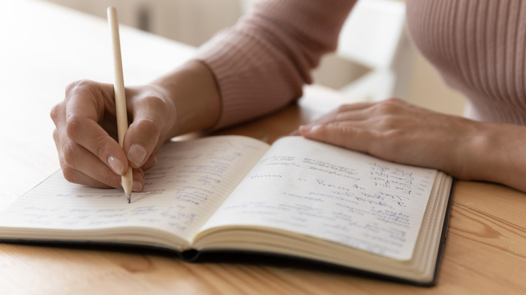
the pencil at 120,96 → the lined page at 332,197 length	19.5 centimetres.
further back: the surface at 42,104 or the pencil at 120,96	The surface at 42,104.
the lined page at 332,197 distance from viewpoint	57.6 centimetres.
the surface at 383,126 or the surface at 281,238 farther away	The surface at 383,126.
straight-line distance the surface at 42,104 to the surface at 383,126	36.6 centimetres.
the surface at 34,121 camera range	76.5 centimetres.
